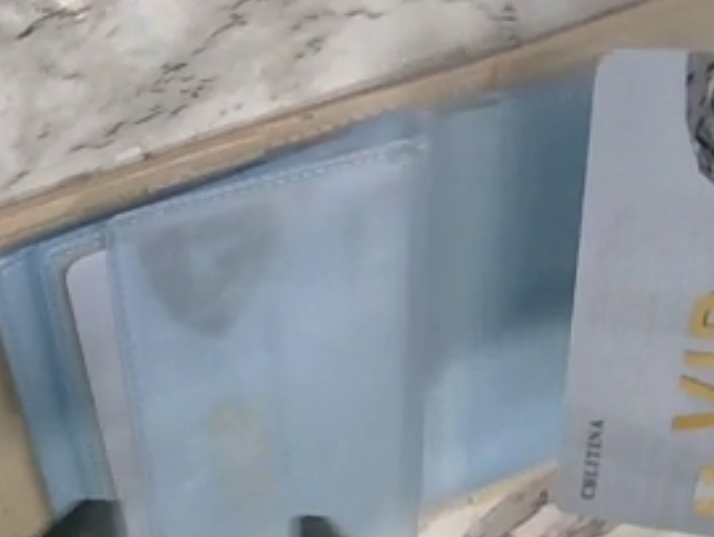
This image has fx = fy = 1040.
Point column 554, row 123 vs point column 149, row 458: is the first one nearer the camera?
No
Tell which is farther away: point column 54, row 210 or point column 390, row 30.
Point column 390, row 30
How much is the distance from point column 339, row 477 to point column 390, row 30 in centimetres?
8.3 cm
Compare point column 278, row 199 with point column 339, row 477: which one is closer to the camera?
Point column 278, row 199
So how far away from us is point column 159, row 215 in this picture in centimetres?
15.5 cm
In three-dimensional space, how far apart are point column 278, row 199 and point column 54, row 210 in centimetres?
3.6 cm
